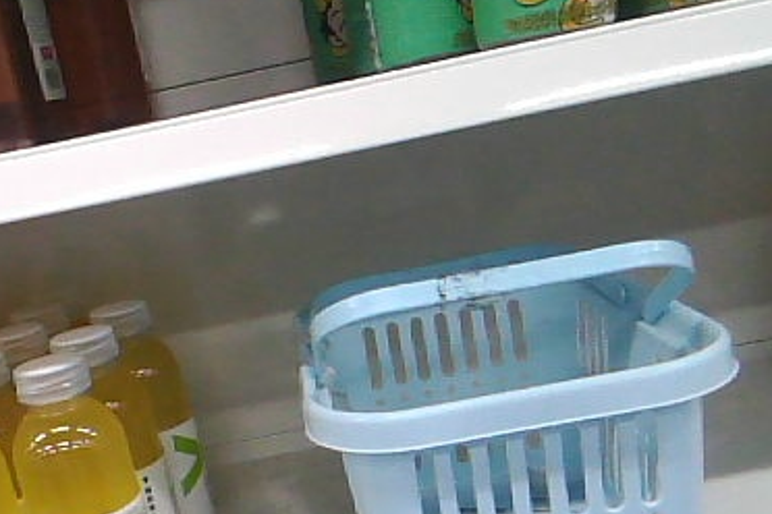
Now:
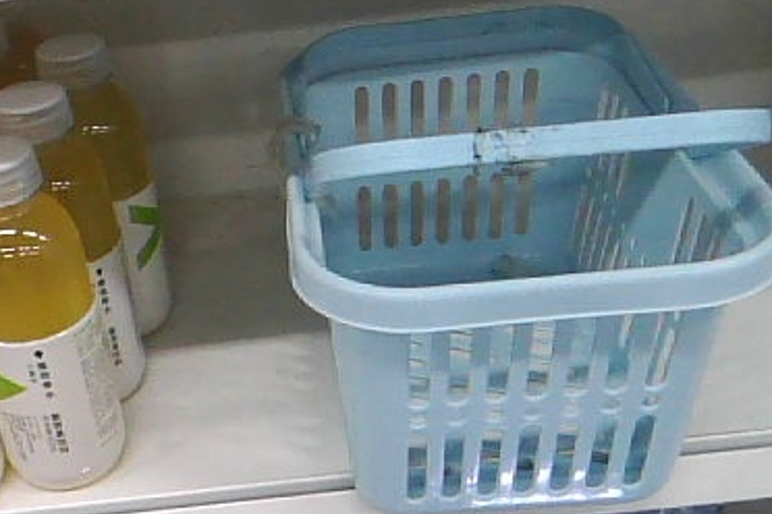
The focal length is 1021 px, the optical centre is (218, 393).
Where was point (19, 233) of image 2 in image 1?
[73, 429]
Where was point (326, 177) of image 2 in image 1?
[322, 333]
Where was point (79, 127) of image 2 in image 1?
[128, 368]
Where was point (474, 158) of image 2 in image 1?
[440, 297]
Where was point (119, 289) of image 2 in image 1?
[165, 499]
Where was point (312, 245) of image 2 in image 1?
[320, 398]
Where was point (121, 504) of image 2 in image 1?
out of view
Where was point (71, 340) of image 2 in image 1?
out of view
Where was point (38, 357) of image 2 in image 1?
out of view
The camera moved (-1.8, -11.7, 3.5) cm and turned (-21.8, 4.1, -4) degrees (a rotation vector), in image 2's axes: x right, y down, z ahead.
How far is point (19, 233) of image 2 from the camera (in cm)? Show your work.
In image 1: (73, 429)
Lens distortion: small
Without the rotation = (73, 429) rotated by (21.8, -4.1, 4) degrees = (-3, 9)
Parallax in y = 9 - 233 = -224 px
Pixels from centre = 9 - 393 = -384 px
Depth = (focal length · move down - pixels from centre · move ahead) / parallax = (1021 · (-11.7) - (-384) · 3.5) / (-224) = (-11945.7 - (-1344)) / (-224) = -10601.7 / (-224) = 47.3 cm
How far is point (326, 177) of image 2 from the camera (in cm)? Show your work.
In image 1: (322, 333)
Lens distortion: small
Without the rotation = (322, 333) rotated by (21.8, -4.1, 4) degrees = (273, -79)
Parallax in y = -79 - 177 = -256 px
Pixels from centre = -79 - 393 = -472 px
Depth = (focal length · move down - pixels from centre · move ahead) / parallax = (1021 · (-11.7) - (-472) · 3.5) / (-256) = (-11945.7 - (-1652)) / (-256) = -10293.7 / (-256) = 40.2 cm
